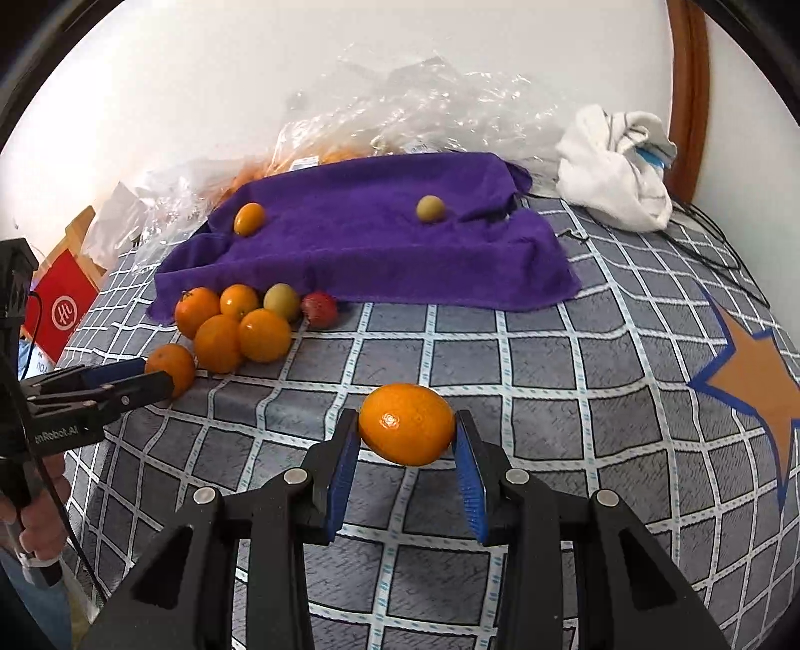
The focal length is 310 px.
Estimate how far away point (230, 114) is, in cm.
38.9
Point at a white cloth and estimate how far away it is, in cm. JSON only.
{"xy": [604, 174], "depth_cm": 21.1}
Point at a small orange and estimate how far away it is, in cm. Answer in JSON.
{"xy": [406, 423], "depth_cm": 10.3}
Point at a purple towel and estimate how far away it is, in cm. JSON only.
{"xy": [343, 231], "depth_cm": 26.7}
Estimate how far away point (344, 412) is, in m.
0.113
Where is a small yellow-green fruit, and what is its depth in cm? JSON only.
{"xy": [431, 208], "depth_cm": 24.7}
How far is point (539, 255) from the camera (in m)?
0.171
